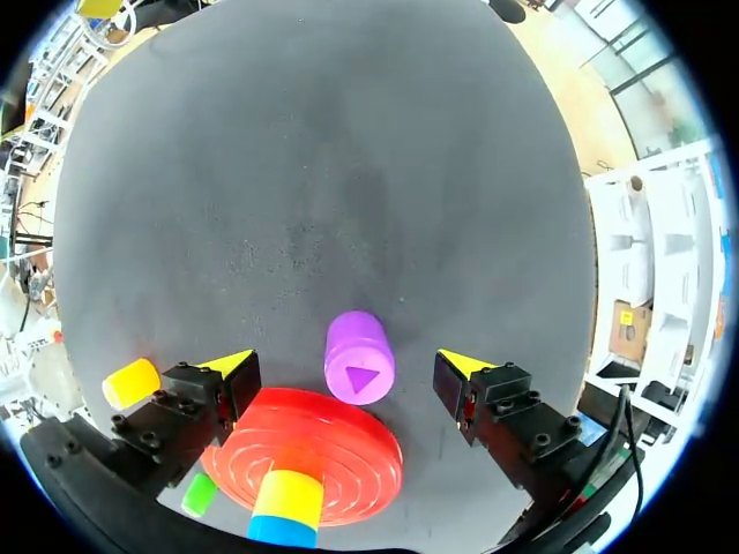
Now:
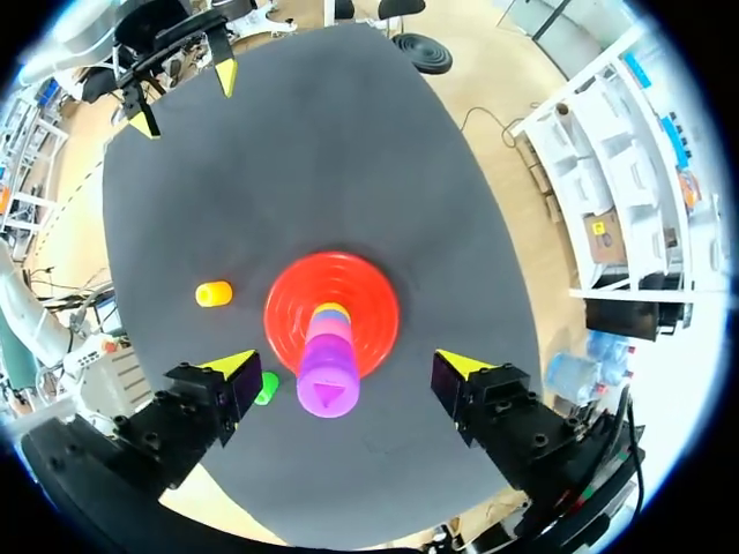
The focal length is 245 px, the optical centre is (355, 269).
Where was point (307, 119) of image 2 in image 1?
[341, 94]
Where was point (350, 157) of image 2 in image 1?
[409, 204]
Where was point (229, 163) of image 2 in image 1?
[179, 153]
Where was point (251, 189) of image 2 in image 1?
[195, 219]
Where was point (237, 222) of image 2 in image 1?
[166, 275]
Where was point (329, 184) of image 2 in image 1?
[347, 256]
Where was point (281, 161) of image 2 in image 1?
[261, 171]
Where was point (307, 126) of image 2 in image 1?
[337, 107]
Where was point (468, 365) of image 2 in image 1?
on the gripper
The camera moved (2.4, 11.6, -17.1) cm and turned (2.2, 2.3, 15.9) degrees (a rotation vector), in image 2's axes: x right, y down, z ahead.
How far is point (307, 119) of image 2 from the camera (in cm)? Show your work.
Same point in image 1: (341, 94)
Lens distortion: too large to triangulate
Depth ~ 31.8 cm
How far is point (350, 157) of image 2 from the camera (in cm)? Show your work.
Same point in image 1: (409, 204)
Lens distortion: too large to triangulate
Depth ~ 32.0 cm
